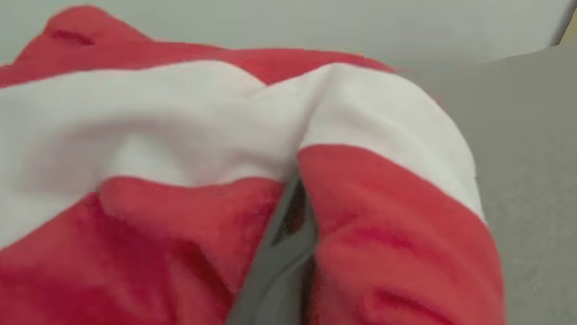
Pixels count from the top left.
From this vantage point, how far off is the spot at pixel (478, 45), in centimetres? 77.8 cm.
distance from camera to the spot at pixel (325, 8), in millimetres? 577 mm.
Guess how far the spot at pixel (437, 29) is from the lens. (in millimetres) 709 mm.
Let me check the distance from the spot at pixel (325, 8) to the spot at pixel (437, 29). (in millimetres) 235 mm.
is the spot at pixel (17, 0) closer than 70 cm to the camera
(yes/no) Yes.
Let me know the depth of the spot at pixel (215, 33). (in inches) 20.4 in.
